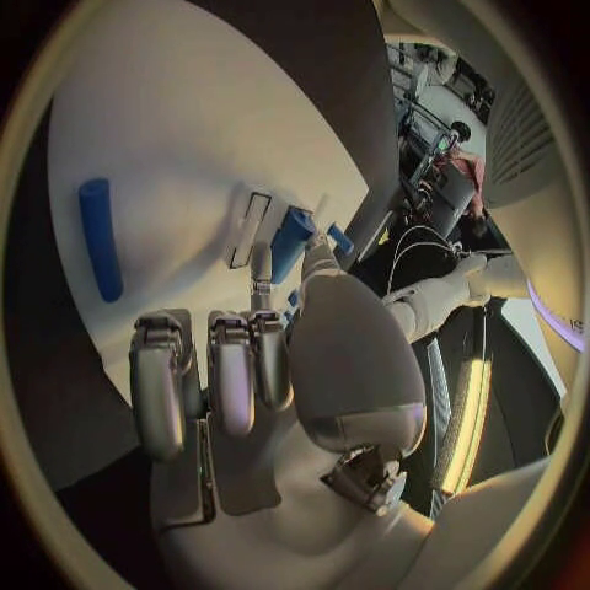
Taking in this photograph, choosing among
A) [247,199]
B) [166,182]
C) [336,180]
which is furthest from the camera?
[336,180]

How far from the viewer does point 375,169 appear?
24.3 centimetres

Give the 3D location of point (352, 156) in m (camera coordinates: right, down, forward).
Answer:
(0.076, -0.136, 0.169)

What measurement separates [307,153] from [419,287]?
1.269 feet

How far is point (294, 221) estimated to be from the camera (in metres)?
0.127

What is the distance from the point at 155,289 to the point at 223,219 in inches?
2.51

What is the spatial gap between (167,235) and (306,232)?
10.2 cm

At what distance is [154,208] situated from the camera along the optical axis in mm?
66

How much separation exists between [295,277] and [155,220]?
21.5cm

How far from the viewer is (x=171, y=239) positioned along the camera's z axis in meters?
0.085

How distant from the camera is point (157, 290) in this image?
0.096 metres

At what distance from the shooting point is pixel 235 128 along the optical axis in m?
0.072

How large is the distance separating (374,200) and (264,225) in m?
0.351

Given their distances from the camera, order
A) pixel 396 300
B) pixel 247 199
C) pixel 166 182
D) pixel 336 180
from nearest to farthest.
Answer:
pixel 166 182, pixel 247 199, pixel 336 180, pixel 396 300

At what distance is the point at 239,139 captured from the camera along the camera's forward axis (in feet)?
0.257

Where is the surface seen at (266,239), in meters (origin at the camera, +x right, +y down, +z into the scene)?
(-0.021, -0.037, 0.135)

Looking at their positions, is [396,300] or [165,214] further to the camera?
[396,300]

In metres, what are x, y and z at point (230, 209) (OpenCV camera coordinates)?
(-0.043, -0.048, 0.106)

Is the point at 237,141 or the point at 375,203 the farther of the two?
the point at 375,203

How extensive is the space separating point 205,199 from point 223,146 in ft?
0.092

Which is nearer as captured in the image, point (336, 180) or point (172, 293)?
point (172, 293)

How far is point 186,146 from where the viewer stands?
61 mm

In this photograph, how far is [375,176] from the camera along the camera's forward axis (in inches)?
10.42
